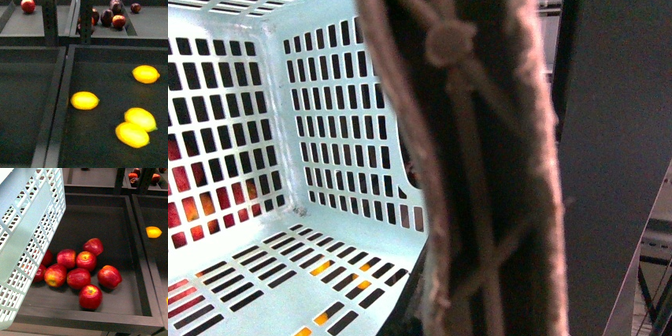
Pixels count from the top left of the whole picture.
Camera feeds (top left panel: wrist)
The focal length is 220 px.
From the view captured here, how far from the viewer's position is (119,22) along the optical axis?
3.829ft

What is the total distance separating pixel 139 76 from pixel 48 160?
0.49 metres

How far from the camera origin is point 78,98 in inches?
26.78

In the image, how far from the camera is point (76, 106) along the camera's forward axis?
0.68 m

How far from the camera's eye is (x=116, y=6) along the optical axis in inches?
52.92

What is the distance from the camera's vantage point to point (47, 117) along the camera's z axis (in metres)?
0.55

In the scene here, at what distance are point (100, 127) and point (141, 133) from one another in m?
0.12

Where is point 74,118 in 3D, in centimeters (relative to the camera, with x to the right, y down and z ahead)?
(-3.0, 10.4, 65.5)

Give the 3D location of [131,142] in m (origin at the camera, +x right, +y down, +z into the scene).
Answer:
(0.119, 0.148, 0.559)

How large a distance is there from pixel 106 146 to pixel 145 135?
10.5cm

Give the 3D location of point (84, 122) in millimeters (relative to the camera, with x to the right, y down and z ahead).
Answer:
(2, 115, 642)

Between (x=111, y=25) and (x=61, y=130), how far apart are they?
2.772 ft

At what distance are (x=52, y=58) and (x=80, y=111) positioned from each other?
305 mm

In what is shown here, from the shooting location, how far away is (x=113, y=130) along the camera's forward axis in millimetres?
620

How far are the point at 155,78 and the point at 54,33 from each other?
1.376ft

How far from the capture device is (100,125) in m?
0.64

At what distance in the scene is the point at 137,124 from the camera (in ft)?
1.96

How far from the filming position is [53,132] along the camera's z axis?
0.51m
